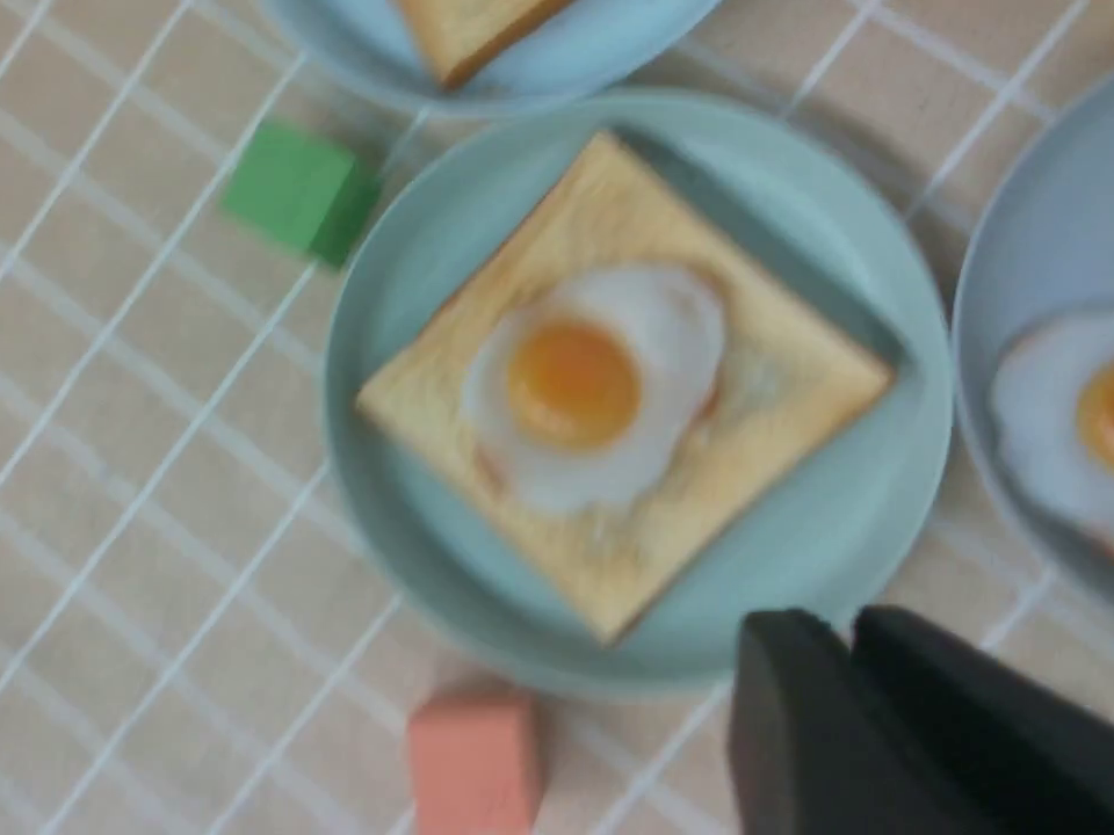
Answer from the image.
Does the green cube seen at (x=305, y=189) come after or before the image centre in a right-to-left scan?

after

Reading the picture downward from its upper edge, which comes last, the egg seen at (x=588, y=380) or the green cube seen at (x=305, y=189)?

the egg

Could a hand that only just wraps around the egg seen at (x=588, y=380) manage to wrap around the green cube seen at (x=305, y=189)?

yes

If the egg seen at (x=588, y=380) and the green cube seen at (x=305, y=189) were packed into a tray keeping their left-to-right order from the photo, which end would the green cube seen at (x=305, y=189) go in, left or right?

left

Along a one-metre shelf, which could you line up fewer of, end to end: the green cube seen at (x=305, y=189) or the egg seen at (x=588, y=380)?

the egg

